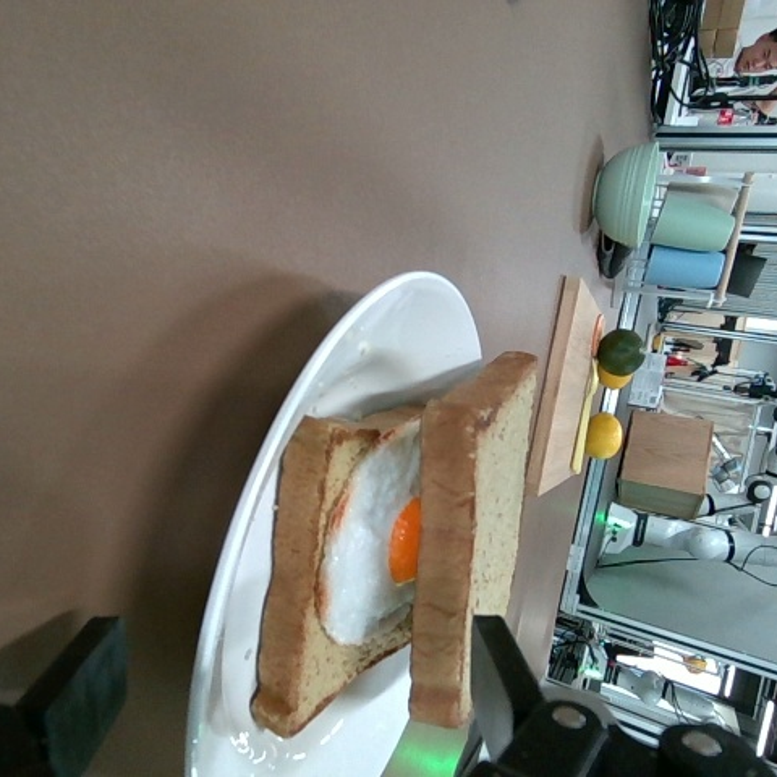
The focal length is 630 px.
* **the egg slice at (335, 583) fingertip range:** 0.057 m
